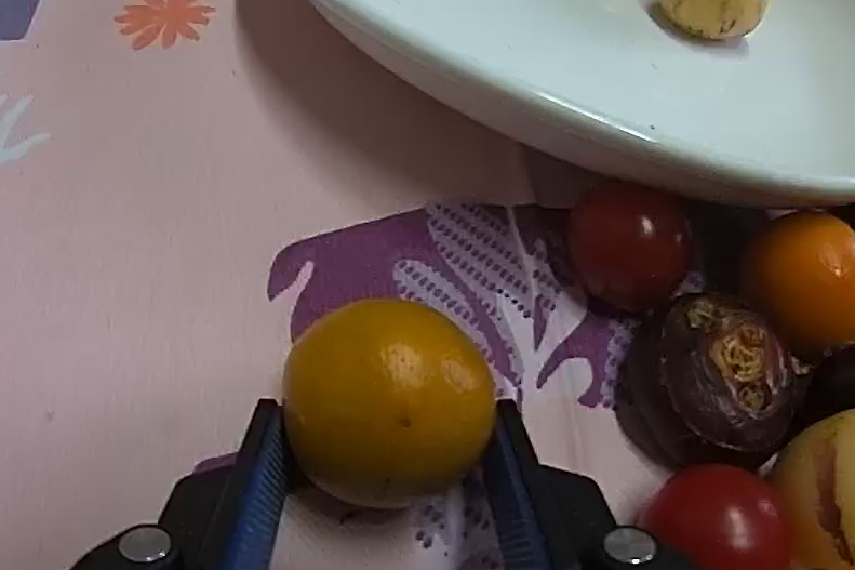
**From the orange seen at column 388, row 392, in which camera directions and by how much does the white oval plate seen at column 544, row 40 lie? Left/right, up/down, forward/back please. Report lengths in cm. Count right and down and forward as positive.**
(5.0, -8.8, 9.6)

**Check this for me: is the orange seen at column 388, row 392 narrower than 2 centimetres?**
No.

